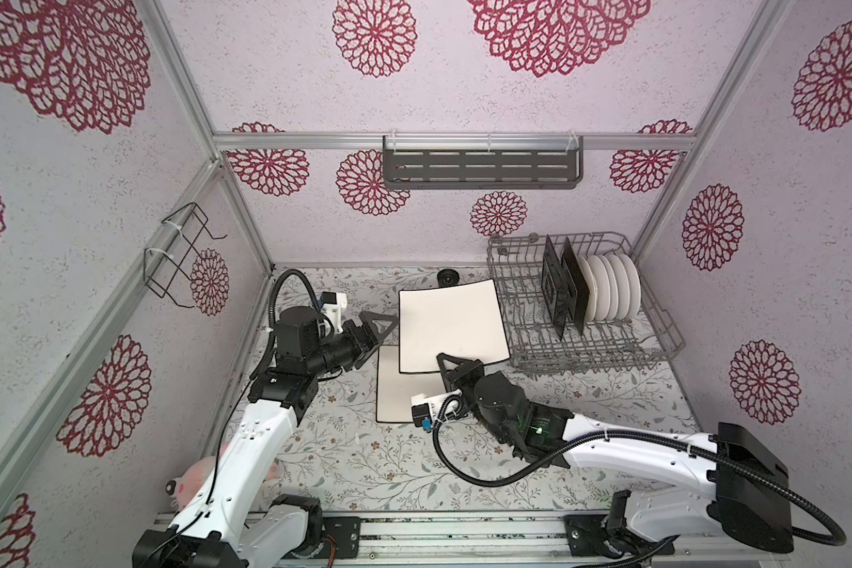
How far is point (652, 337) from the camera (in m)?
1.03
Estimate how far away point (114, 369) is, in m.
0.68
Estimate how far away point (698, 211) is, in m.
0.98
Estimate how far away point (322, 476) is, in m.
0.83
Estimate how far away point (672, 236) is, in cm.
109.1
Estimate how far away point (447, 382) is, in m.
0.67
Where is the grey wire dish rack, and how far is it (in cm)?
(580, 303), 98.1 cm
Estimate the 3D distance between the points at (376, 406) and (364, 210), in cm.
56.2
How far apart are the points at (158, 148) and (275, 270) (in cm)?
52.0
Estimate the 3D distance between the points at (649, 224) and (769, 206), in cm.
36.6
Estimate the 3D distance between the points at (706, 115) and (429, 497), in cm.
107.2
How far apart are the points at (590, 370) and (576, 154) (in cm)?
54.4
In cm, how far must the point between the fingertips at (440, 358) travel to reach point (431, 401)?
11.5
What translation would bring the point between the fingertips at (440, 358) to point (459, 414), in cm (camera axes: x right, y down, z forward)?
3.1, 7.9, -10.7
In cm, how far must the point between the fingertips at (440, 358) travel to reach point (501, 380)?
20.4
